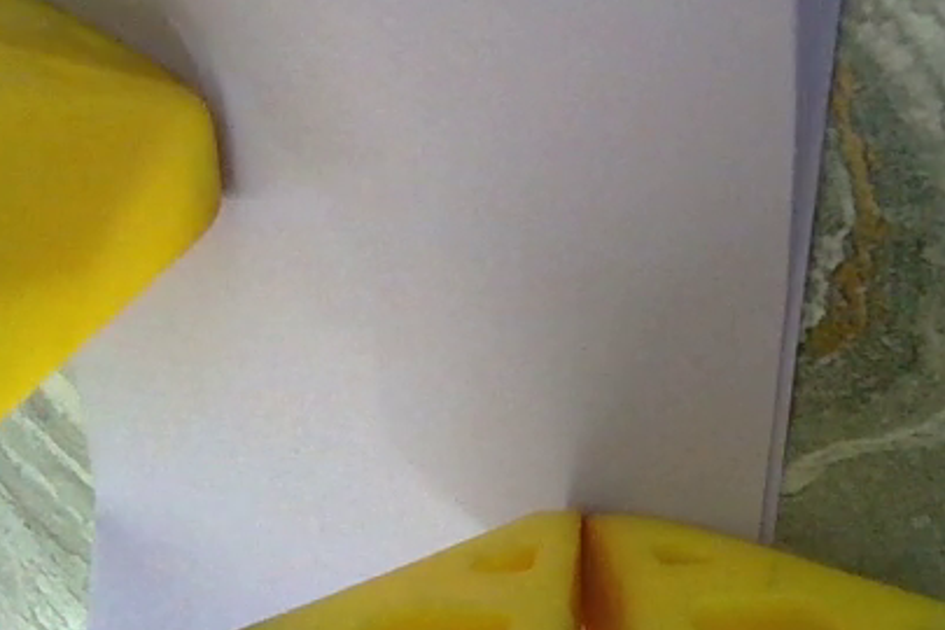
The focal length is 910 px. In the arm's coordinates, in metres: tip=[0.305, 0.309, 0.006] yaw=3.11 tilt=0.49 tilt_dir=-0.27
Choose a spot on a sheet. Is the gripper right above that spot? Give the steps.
Sheet: at (439, 64)
Where the gripper would land: (613, 549)
Offset right in the picture ≈ -0.014 m
Offset up in the picture ≈ 0.051 m
Picture right, in the arm's axes = (cos(yaw), sin(yaw)) = (cos(3.11), sin(3.11)) = (-1.000, 0.032)
Picture up, in the arm's axes = (-sin(yaw), cos(yaw)) = (-0.032, -1.000)
Move = offset right × picture right + offset up × picture up = -0.014 × (-1.000, 0.032) + 0.051 × (-0.032, -1.000) = (0.012, -0.051) m
Goal = tip + move = (0.305, 0.309) + (0.012, -0.051) = (0.317, 0.258) m
Distance to move = √(0.012² + (-0.051)²) = 0.052 m
Lined up (within 0.02 m)? 0.052 ≥ 0.02, so no
